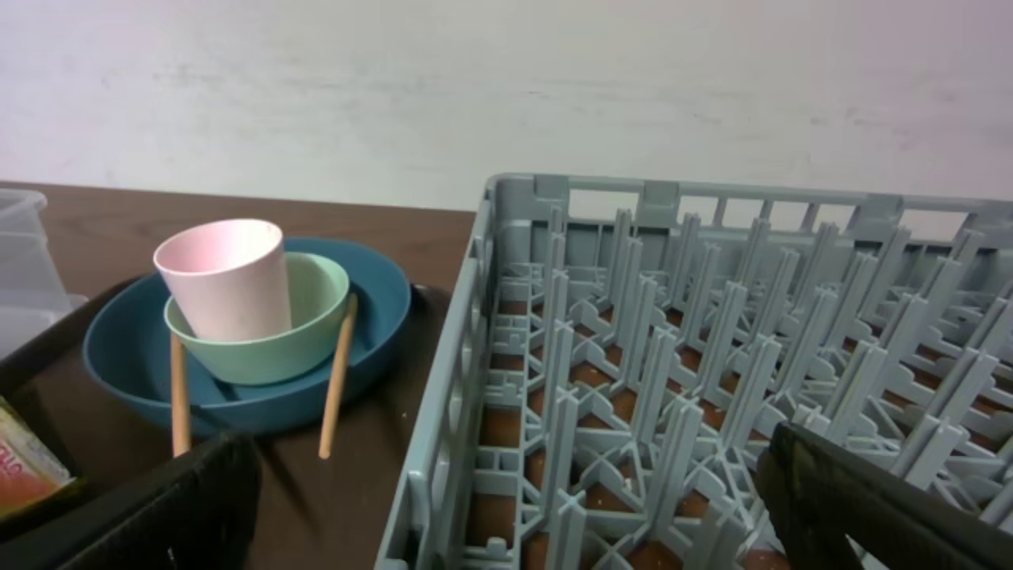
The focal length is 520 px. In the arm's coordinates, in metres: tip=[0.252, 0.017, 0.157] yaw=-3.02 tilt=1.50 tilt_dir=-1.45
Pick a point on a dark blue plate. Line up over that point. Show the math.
Dark blue plate: at (269, 409)
Where the gripper would land: below the picture
Error right in the picture ≈ -0.127 m
Error up in the picture ≈ 0.147 m
Picture right, in the arm's axes = (cos(yaw), sin(yaw)) = (cos(-3.02), sin(-3.02)) = (-0.993, -0.121)
Picture up, in the arm's axes = (-sin(yaw), cos(yaw)) = (0.121, -0.993)
Move = error right × picture right + error up × picture up = -0.127 × (-0.993, -0.121) + 0.147 × (0.121, -0.993) = (0.144, -0.131) m
New position = tip + move = (0.252, 0.017) + (0.144, -0.131) = (0.396, -0.114) m
Length of the move = √(0.144² + (-0.131)²) = 0.195 m
Lined up before the move (within 0.02 m)? 0.195 ≥ 0.02, so no
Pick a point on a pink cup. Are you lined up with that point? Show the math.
Pink cup: at (223, 315)
Where the gripper would land: below the picture
Error right in the picture ≈ -0.171 m
Error up in the picture ≈ 0.199 m
Picture right, in the arm's axes = (cos(yaw), sin(yaw)) = (cos(-3.02), sin(-3.02)) = (-0.993, -0.121)
Picture up, in the arm's axes = (-sin(yaw), cos(yaw)) = (0.121, -0.993)
Move = error right × picture right + error up × picture up = -0.171 × (-0.993, -0.121) + 0.199 × (0.121, -0.993) = (0.194, -0.177) m
New position = tip + move = (0.252, 0.017) + (0.194, -0.177) = (0.446, -0.160) m
Length of the move = √(0.194² + (-0.177)²) = 0.263 m
Lined up (within 0.02 m)? 0.263 ≥ 0.02, so no
